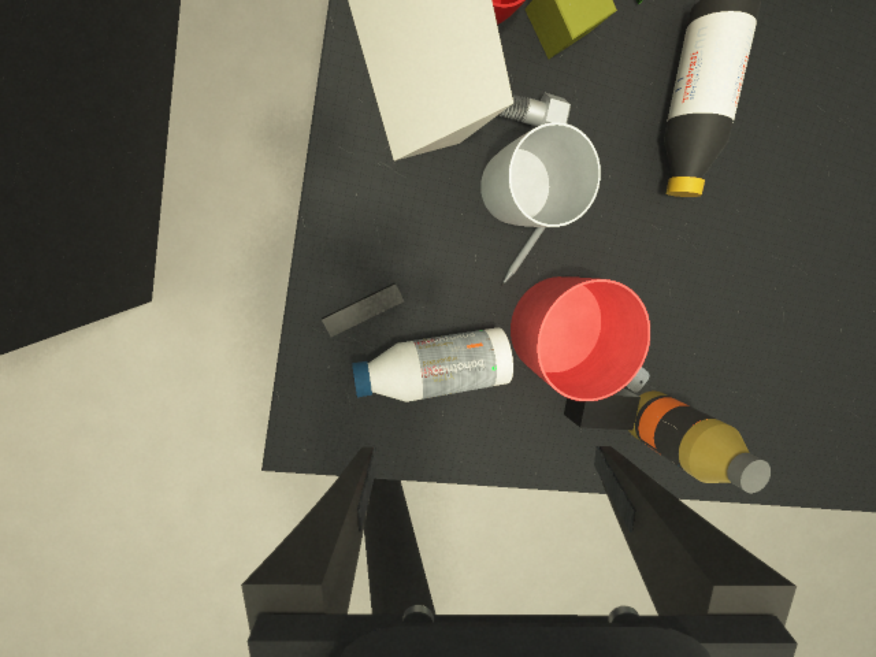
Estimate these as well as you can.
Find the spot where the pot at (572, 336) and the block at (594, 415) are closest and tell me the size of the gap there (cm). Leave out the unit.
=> 1.1
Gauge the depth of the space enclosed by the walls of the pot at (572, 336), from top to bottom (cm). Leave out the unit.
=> 6.7
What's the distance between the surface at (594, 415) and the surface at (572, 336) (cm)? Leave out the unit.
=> 8.1
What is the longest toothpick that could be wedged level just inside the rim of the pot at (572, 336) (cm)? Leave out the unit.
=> 10.3
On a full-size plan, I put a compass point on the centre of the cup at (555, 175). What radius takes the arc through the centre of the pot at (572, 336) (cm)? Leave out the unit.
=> 14.2
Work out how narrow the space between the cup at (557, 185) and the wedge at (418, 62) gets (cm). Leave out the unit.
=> 2.7
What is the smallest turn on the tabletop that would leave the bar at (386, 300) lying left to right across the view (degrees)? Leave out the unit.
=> 25
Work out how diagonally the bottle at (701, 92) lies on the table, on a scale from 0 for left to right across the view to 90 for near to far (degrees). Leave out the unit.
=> 82
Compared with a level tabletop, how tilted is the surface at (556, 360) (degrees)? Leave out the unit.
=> 0
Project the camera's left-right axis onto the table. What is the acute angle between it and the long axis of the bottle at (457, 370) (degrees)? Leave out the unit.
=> 6
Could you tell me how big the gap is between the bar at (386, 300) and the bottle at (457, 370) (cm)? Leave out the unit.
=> 2.9
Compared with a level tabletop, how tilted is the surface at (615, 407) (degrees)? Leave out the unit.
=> 0
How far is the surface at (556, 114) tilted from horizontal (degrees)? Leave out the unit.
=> 1
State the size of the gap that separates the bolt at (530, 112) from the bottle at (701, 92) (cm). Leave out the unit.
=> 10.4
